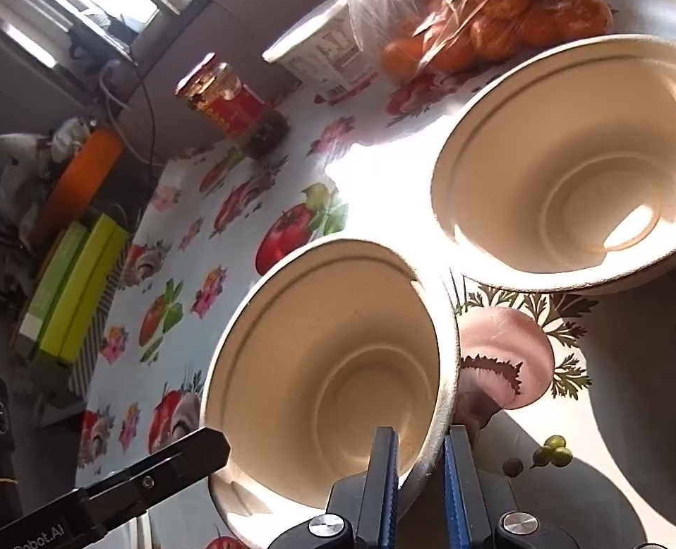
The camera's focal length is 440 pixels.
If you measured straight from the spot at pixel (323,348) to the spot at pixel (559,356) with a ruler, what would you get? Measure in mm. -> 109 mm.
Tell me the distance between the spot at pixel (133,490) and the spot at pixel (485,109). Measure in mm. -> 219 mm.
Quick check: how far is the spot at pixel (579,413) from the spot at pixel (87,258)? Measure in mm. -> 781 mm.
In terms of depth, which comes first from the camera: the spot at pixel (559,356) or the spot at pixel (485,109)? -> The spot at pixel (559,356).
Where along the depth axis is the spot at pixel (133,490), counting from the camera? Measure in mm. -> 139 mm.
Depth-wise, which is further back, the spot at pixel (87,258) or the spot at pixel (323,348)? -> The spot at pixel (87,258).
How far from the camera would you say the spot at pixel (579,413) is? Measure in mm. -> 127 mm.
